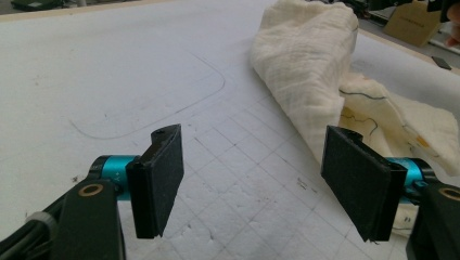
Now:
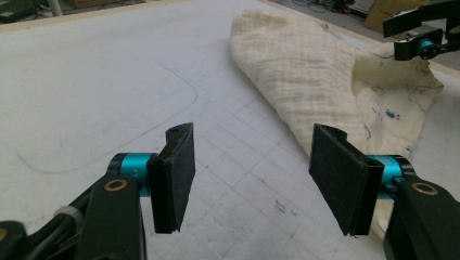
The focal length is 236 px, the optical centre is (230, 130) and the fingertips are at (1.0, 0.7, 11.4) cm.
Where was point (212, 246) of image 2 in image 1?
[240, 210]
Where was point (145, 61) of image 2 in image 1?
[177, 49]
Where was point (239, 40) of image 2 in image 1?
[262, 34]
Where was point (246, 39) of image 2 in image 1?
[269, 34]
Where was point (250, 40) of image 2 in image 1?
[271, 36]
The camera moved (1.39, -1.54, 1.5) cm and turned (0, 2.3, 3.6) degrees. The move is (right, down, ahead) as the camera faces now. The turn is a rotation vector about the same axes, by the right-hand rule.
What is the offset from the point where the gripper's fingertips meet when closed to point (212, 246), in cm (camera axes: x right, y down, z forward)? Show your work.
Match in image 1: (240, 210)
Lens distortion: small
Without the rotation = (240, 210) rotated by (0, -2.3, -3.6) degrees = (236, 209)
Disparity in y = 209 − 246 = -37 px
Pixels from centre = 209 − 130 = 79 px
Depth = (focal length × move down − pixels from centre × move ahead) / disparity = (236 × (-1.54) − 79 × 1.5) / (-37) = (-363.44 − 118.5) / (-37) = -481.94 / (-37) = 13.0 cm
Right of the camera = (x − centre x) × depth / focal length = (212 − 230) × 13.0 / 236 = -1.0 cm
Down from the camera = (y − centre y) × depth / focal length = (246 − 130) × 13.0 / 236 = 6.4 cm
Offset = (right, down, depth) − fingertips = (-1.0, 6.4, 13.0) − (1.0, 0.7, 11.4) = (-2.0, 5.7, 1.6) cm
Between the fingers? no
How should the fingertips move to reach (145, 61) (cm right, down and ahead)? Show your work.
Match in image 1: (177, 49)
Lens distortion: small
Without the rotation = (177, 49) rotated by (0, -2.3, -3.6) degrees = (162, 52)
Disparity in x = 162 − 145 = 17 px
Pixels from centre = 162 − 230 = -68 px
Depth = (focal length × move right − pixels from centre × move ahead) / disparity = (236 × 1.39 − (-68) × 1.5) / 17 = (328.04 − (-102)) / 17 = 430.04 / 17 = 25.3 cm
Right of the camera = (x − centre x) × depth / focal length = (145 − 230) × 25.3 / 236 = -9.1 cm
Down from the camera = (y − centre y) × depth / focal length = (61 − 130) × 25.3 / 236 = -7.4 cm
Offset = (right, down, depth) − fingertips = (-9.1, -7.4, 25.3) − (1.0, 0.7, 11.4) = (-10.1, -8.1, 13.9) cm
Between the fingers? no
